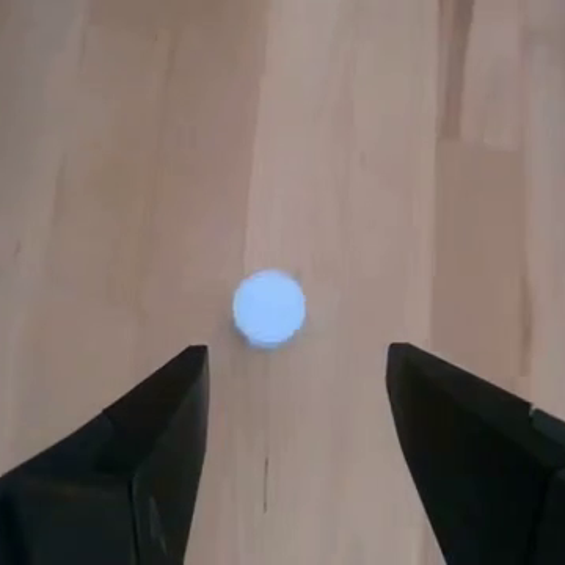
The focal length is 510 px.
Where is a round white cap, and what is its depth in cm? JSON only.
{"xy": [269, 303], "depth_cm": 18.6}
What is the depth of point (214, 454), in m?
0.234
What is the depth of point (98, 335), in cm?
23.9
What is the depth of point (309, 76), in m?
0.269
